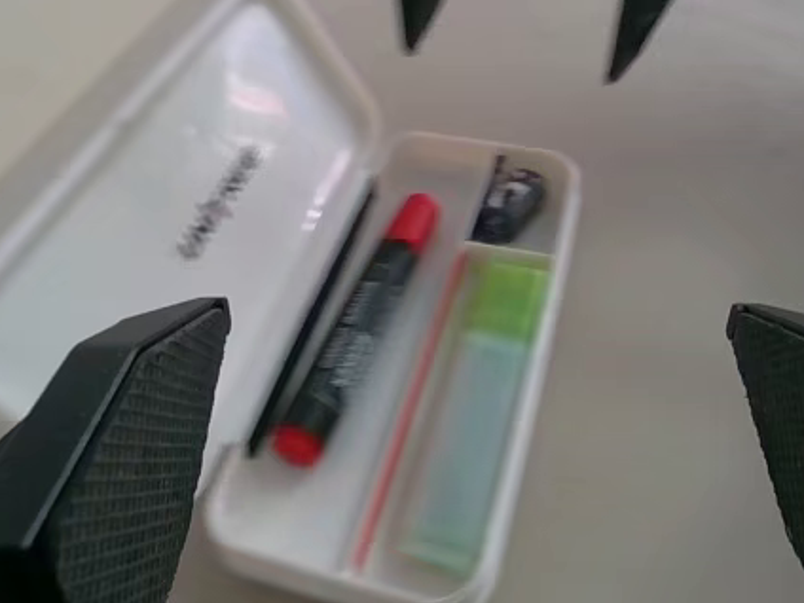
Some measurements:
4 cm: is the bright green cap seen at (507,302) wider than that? no
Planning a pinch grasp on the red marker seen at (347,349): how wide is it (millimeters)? 17 mm
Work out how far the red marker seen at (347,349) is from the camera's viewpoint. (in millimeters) 265 mm
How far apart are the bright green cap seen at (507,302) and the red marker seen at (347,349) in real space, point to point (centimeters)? 6.1 cm
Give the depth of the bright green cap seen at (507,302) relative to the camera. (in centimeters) 28.0 cm
